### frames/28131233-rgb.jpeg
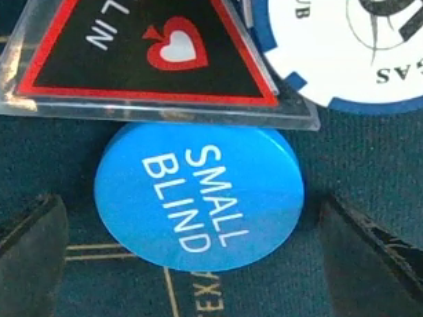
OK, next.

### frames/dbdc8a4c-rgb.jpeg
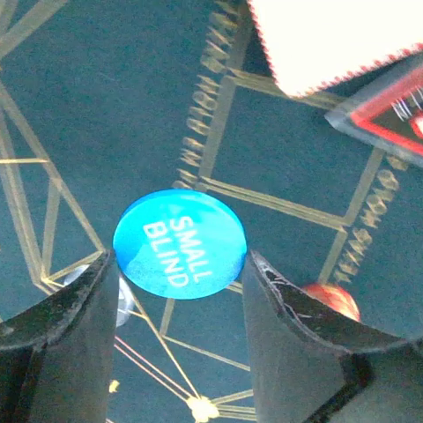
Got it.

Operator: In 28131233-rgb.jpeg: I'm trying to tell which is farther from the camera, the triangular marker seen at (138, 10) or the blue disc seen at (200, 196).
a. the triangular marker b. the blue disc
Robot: b
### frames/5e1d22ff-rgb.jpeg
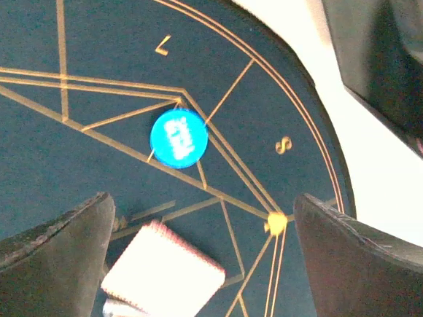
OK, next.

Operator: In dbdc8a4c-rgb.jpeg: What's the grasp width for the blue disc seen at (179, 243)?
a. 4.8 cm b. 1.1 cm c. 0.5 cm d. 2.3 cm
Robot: a
